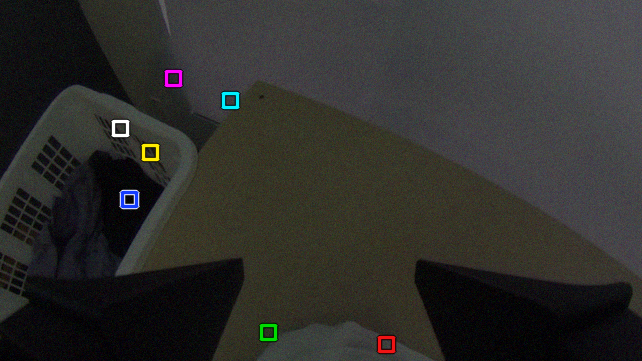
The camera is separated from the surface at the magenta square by 30.2 inches.
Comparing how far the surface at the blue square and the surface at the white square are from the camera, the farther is the surface at the blue square.
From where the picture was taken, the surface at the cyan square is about 27.9 inches away.
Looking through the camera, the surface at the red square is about 9.5 inches away.
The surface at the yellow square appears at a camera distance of 15.7 inches.
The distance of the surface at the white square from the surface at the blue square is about 6.7 inches.
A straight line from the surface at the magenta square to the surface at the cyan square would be 9.6 inches long.
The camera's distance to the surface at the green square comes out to 9.8 inches.
